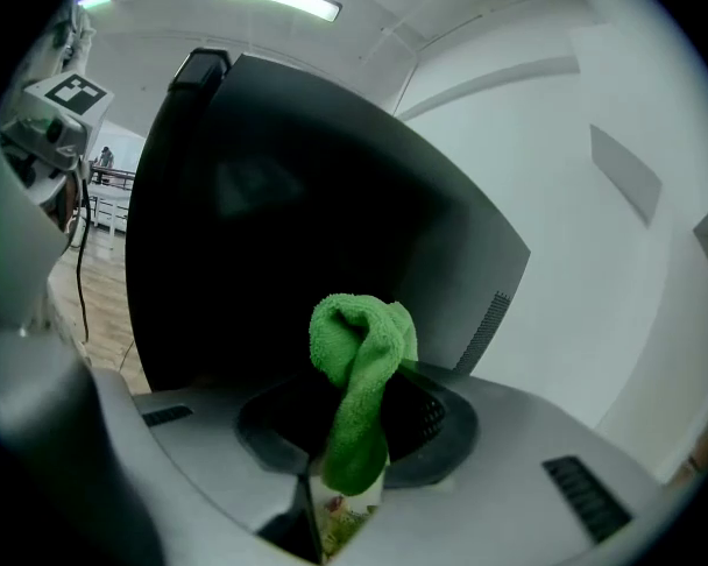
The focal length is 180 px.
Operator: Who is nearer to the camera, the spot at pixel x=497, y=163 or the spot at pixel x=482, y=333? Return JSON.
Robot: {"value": "spot at pixel x=482, y=333"}
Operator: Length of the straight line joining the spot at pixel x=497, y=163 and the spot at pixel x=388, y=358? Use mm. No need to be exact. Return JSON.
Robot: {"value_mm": 792}
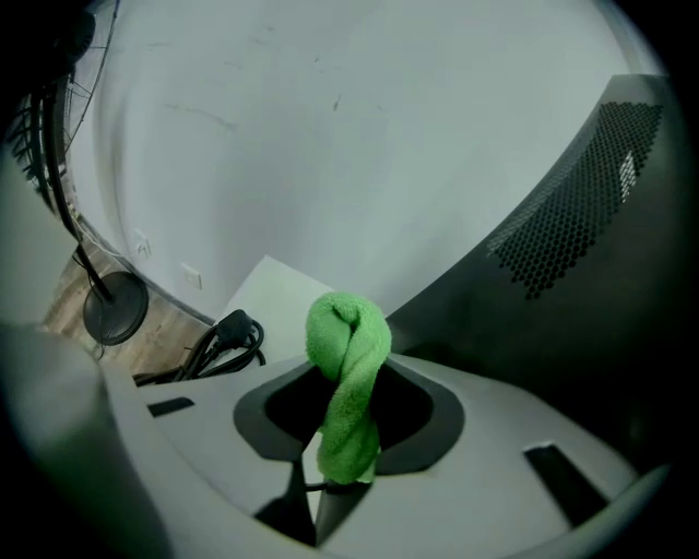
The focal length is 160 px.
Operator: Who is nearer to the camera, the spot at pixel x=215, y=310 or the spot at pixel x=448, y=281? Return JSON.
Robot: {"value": "spot at pixel x=448, y=281"}
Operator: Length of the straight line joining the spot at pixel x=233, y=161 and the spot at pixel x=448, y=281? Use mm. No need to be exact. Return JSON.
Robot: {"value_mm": 414}
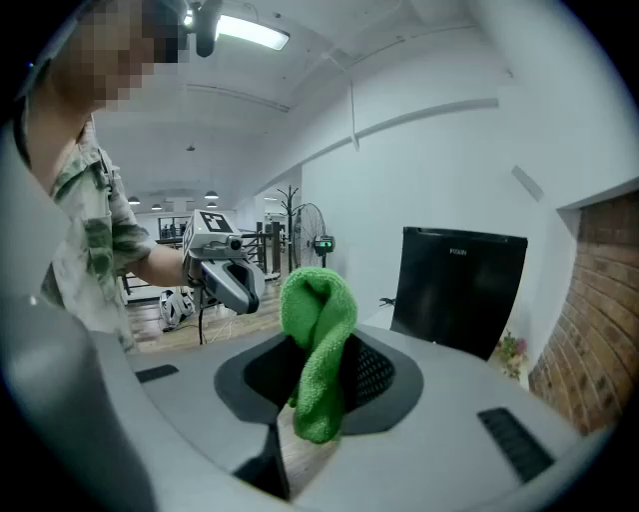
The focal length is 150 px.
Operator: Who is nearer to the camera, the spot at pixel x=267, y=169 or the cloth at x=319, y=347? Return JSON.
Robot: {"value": "cloth at x=319, y=347"}
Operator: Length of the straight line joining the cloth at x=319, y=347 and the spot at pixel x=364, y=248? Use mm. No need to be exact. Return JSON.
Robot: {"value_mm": 1322}
